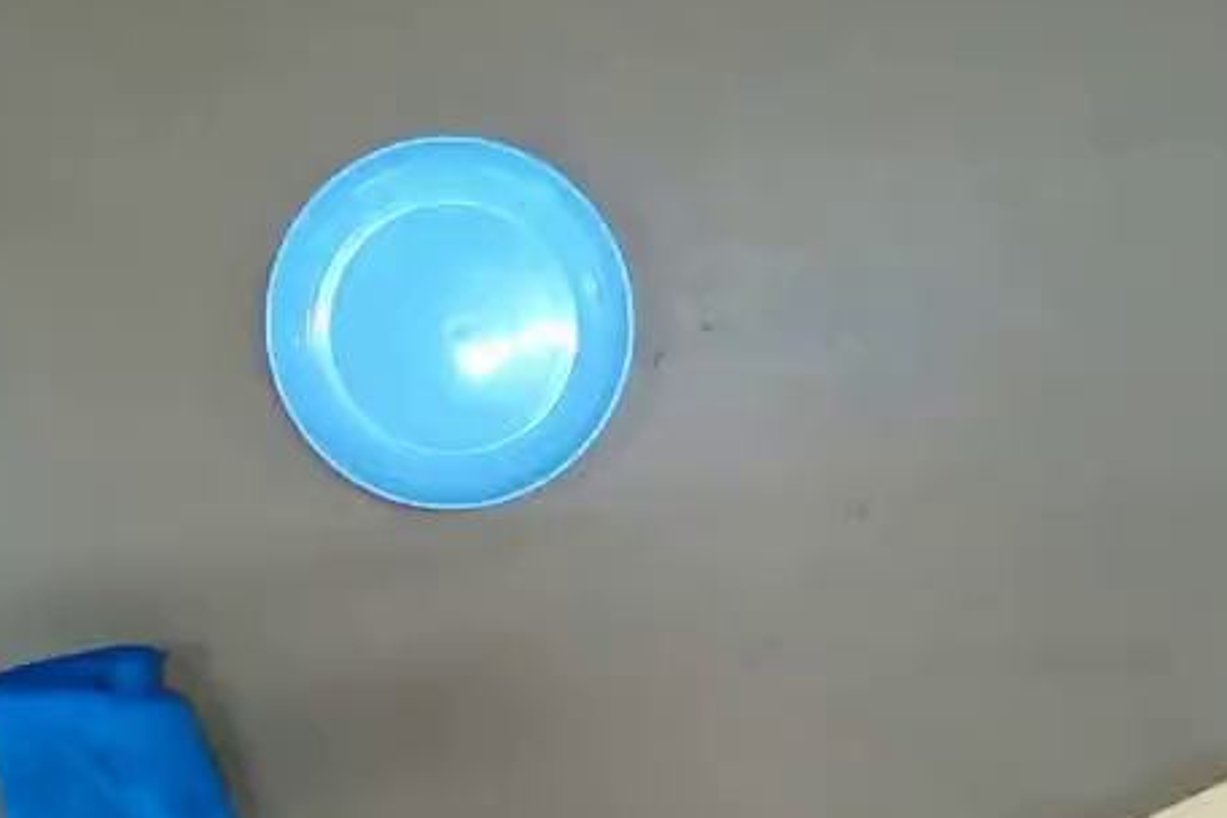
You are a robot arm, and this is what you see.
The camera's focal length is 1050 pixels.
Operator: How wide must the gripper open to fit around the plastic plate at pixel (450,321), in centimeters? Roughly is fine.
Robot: 20 cm
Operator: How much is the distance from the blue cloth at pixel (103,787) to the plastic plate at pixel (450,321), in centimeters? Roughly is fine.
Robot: 32 cm
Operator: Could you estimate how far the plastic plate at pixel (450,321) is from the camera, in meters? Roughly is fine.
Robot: 0.58 m
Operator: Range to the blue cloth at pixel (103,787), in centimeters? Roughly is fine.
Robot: 58 cm
